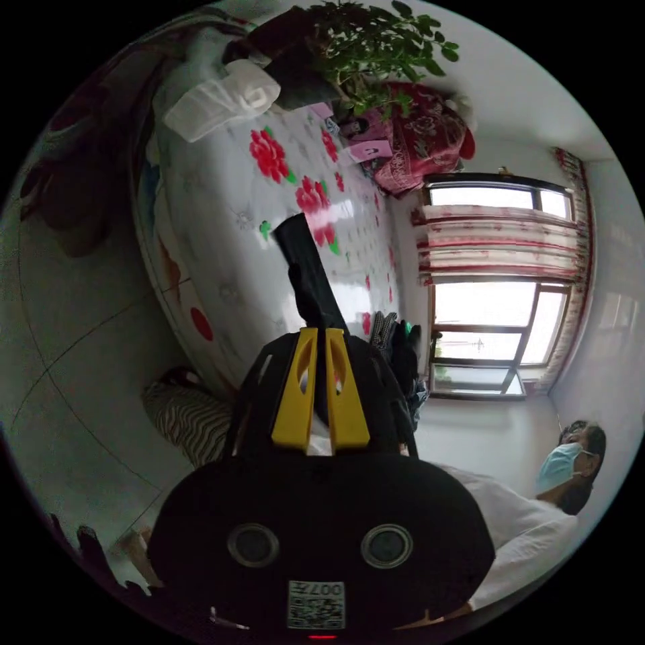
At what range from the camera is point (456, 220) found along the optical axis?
1503 millimetres

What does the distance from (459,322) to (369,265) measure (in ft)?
7.591

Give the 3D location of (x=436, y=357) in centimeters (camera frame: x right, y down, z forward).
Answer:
(198.2, 52.9, 298.9)

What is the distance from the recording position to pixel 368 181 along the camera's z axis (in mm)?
1184

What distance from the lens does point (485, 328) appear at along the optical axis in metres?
2.338

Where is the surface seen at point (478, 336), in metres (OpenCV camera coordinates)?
(2.502, 0.147, 2.479)

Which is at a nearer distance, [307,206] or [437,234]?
[307,206]

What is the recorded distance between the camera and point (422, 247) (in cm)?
188.2

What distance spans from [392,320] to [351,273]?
1.675ft

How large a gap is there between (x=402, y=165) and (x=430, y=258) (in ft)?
3.874

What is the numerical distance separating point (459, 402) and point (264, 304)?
3.730 m

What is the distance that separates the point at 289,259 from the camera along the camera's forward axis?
0.434 metres

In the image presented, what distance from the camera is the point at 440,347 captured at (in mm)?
2855

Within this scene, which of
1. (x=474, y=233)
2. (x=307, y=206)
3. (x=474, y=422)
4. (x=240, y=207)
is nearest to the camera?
(x=240, y=207)

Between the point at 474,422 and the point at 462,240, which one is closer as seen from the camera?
the point at 462,240

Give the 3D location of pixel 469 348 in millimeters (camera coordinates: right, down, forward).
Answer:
(2459, 347, 2646)

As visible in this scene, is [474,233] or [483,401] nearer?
[474,233]

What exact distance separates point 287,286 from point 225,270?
0.157 metres

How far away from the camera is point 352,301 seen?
841 mm

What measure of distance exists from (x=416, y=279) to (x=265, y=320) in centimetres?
220.7

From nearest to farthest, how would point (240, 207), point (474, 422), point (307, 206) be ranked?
point (240, 207) → point (307, 206) → point (474, 422)

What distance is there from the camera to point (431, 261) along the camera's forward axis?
6.279 feet

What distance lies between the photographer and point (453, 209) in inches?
57.62
